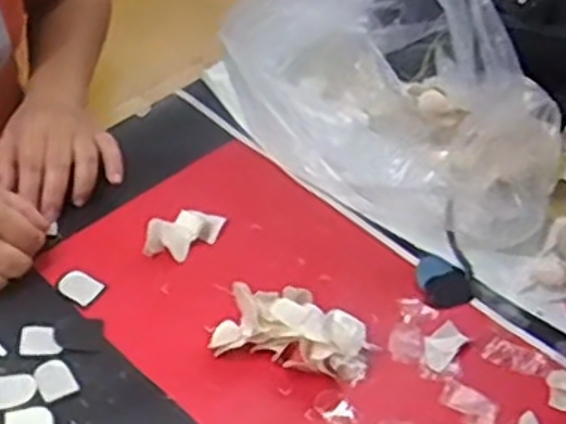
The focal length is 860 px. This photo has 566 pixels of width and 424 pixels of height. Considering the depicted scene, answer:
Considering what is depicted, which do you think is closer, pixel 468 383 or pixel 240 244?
pixel 468 383

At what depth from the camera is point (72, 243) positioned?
63.3cm

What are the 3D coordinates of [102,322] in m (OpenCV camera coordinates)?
(-0.127, 0.077, 0.588)

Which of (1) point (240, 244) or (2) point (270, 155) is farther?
(2) point (270, 155)

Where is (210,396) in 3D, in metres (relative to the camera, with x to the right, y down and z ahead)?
(-0.047, 0.121, 0.556)

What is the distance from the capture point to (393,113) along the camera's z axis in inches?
29.96

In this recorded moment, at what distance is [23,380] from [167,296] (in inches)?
4.77

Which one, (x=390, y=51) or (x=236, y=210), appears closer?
(x=236, y=210)

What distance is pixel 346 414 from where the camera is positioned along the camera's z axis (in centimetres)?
55.9

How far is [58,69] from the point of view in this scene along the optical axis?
2.425ft

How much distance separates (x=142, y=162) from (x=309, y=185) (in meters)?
0.148

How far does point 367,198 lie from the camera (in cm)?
66.3

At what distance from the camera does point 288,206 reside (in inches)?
27.70

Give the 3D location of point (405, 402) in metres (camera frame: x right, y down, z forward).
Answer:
(0.081, 0.127, 0.577)

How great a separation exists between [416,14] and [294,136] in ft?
0.516

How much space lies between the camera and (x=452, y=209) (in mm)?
648

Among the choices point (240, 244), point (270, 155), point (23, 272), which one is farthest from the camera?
point (270, 155)

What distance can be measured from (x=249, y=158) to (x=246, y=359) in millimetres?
221

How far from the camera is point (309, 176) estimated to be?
0.709 meters

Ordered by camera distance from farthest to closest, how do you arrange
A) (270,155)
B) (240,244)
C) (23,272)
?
1. (270,155)
2. (240,244)
3. (23,272)

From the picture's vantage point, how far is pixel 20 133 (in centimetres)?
66.0

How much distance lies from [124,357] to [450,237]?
0.262 metres

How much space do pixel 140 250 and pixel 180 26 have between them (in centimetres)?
119.5
